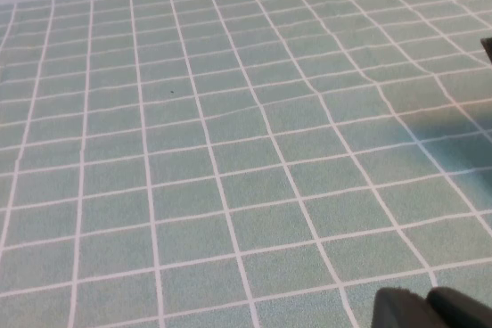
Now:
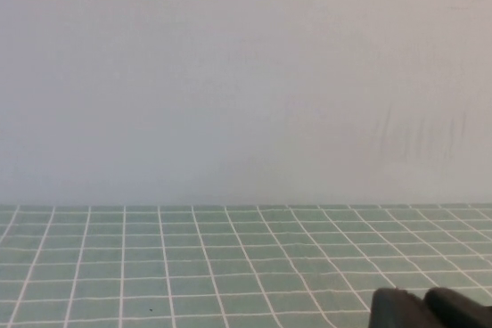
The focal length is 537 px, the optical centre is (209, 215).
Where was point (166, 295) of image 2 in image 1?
[186, 75]
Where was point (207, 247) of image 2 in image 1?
[226, 20]
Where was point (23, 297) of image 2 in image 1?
[37, 94]
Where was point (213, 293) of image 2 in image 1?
[237, 66]
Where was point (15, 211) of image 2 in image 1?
[13, 10]
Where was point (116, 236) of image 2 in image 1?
[124, 21]
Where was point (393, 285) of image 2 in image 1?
[439, 31]
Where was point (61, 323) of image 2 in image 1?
[81, 114]
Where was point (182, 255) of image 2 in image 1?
[199, 31]
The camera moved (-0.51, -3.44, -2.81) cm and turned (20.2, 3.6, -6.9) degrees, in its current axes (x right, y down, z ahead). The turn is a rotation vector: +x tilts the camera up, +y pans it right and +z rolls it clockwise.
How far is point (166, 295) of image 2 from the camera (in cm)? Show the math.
In image 1: (186, 75)
Lens distortion: small
Corrected for the turn = (186, 75) rotated by (-20.2, -3.6, 6.9) degrees = (158, 263)
Parallax in y = 263 - 295 = -32 px
Pixels from centre = 263 - 215 = 48 px
Depth = (focal length * move down - pixels from centre * move ahead) / parallax = (537 * (-3.44) - 48 * (-2.81)) / (-32) = (-1847.28 - (-134.88)) / (-32) = -1712.4 / (-32) = 53.5 cm
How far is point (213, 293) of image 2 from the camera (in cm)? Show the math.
In image 1: (237, 66)
Lens distortion: small
Corrected for the turn = (237, 66) rotated by (-20.2, -3.6, 6.9) degrees = (208, 261)
Parallax in y = 261 - 293 = -32 px
Pixels from centre = 261 - 215 = 46 px
Depth = (focal length * move down - pixels from centre * move ahead) / parallax = (537 * (-3.44) - 46 * (-2.81)) / (-32) = (-1847.28 - (-129.26)) / (-32) = -1718.02 / (-32) = 53.7 cm
